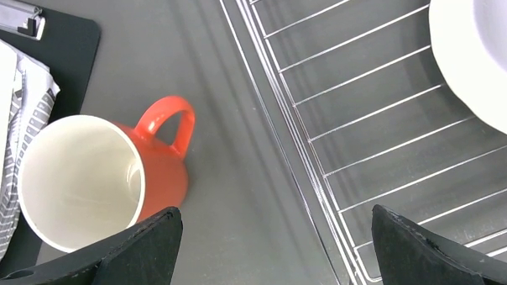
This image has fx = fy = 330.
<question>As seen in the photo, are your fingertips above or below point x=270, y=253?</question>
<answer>Above</answer>
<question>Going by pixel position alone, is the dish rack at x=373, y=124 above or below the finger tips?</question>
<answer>Above</answer>
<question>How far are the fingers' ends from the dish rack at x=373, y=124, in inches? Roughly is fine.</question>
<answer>About 6 in</answer>
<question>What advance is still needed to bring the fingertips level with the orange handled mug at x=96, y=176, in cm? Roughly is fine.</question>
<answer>About 8 cm</answer>
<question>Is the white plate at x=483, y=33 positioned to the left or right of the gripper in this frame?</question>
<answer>Right</answer>
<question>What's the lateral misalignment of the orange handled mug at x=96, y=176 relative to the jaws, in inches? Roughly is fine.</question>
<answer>Left: 6 in</answer>
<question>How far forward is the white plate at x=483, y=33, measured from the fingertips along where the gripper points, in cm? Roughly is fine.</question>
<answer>About 15 cm</answer>
